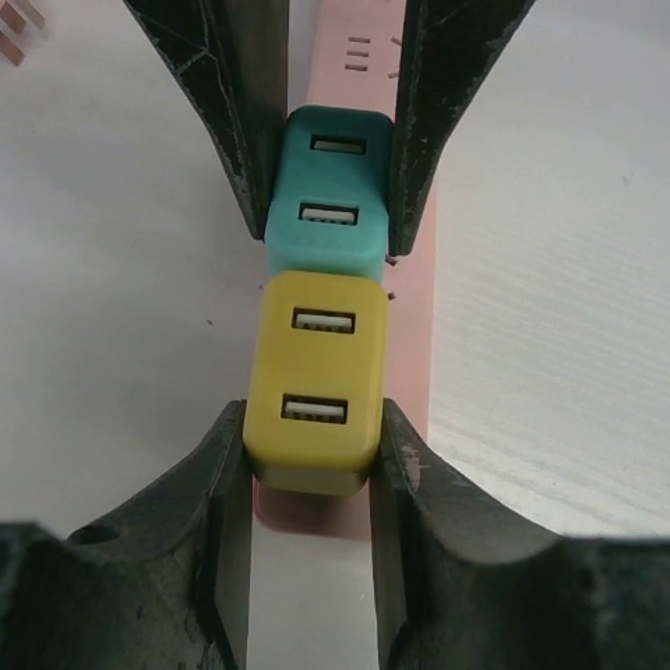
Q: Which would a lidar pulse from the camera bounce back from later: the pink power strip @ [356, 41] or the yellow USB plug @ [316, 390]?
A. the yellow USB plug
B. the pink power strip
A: B
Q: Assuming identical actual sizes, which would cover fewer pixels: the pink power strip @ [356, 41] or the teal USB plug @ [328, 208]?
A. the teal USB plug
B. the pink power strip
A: B
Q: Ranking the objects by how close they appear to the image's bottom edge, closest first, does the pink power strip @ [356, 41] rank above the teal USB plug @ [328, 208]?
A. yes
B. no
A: B
